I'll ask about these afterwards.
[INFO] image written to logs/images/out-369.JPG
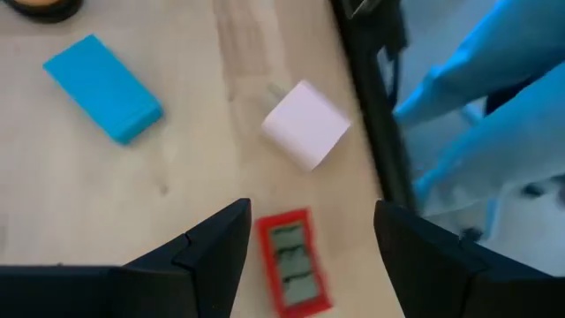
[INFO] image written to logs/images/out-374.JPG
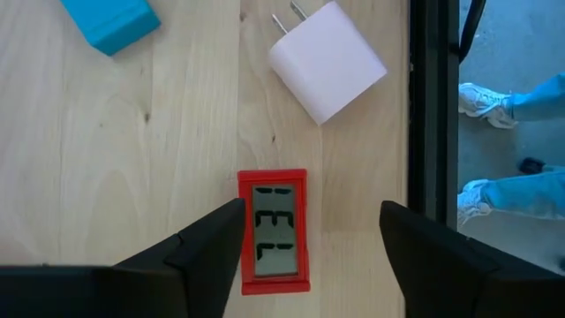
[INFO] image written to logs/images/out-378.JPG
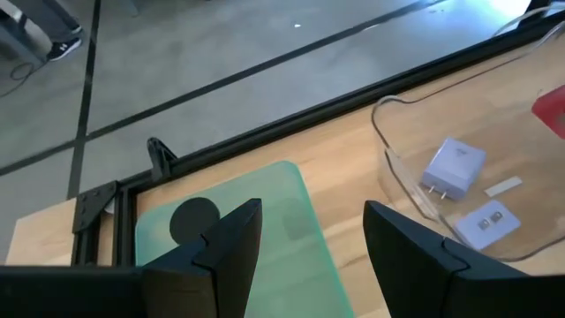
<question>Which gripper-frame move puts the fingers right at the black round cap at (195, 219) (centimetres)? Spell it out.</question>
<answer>Nine centimetres left, eight centimetres down and thirteen centimetres forward.</answer>
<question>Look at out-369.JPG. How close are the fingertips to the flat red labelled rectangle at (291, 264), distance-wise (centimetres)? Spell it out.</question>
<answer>Eight centimetres.</answer>
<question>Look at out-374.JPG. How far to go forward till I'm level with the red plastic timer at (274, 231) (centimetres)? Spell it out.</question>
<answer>Three centimetres.</answer>
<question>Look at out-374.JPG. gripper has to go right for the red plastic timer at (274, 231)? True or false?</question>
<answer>False.</answer>
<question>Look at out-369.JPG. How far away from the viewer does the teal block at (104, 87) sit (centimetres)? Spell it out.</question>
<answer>Seventeen centimetres.</answer>
